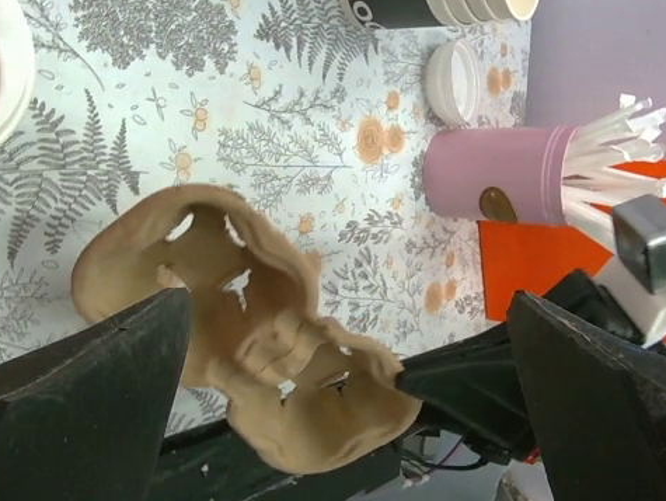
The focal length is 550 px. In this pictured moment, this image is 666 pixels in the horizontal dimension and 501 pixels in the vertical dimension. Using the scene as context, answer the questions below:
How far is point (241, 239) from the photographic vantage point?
26.7cm

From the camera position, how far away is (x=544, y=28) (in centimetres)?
82.4

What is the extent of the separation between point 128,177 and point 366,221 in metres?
0.253

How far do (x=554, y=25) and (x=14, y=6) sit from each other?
808 mm

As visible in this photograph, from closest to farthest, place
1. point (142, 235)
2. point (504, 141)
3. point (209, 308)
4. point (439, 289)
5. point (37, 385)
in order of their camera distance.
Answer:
point (37, 385)
point (142, 235)
point (209, 308)
point (504, 141)
point (439, 289)

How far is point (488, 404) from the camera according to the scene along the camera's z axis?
0.317 meters

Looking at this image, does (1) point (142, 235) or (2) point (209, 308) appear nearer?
(1) point (142, 235)

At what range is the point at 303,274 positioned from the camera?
27.4 centimetres

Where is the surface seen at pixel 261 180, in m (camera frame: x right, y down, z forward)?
(-0.056, -0.056, 0.440)

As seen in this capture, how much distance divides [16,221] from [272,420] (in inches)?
7.30

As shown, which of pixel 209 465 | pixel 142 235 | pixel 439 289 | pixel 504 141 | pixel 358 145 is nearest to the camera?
pixel 142 235

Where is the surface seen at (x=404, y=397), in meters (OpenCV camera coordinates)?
(0.043, 0.088, 0.328)

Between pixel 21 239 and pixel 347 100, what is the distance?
300 mm

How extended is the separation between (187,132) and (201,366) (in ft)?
0.563

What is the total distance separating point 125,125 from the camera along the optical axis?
35.2cm

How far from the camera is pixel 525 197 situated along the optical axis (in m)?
0.542

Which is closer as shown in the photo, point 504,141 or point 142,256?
point 142,256

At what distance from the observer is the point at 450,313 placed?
695mm

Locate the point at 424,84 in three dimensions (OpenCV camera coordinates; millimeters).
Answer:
(101, -182, 597)

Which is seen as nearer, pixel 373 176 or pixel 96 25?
pixel 96 25

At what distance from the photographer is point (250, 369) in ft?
0.960

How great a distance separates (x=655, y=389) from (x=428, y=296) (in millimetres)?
577

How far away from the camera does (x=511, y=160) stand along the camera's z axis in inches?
21.56
